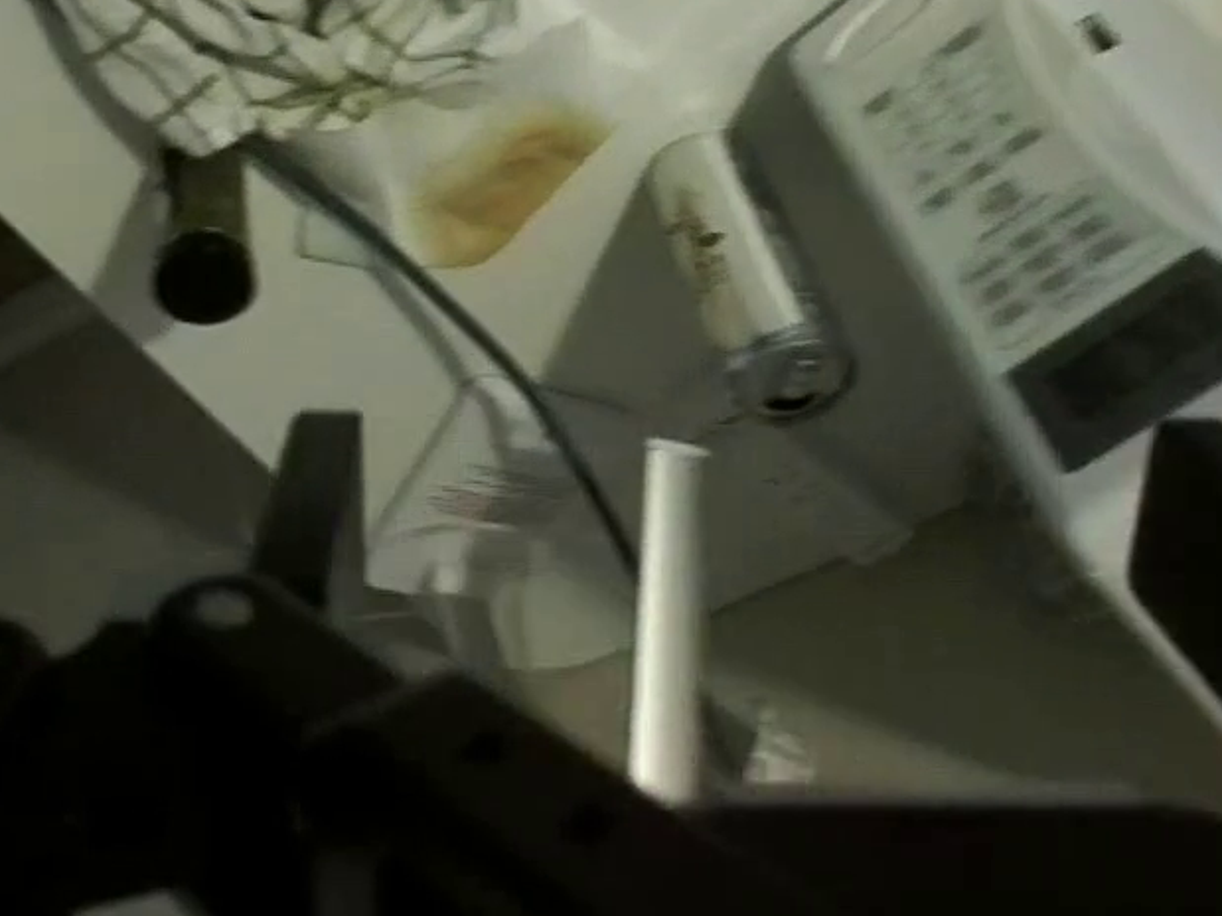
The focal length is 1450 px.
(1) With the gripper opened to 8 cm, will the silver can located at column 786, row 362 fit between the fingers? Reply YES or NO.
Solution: YES
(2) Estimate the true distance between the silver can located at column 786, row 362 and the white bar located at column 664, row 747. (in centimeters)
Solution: about 18.1 cm
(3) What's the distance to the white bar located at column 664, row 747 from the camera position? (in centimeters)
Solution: about 64.4 cm
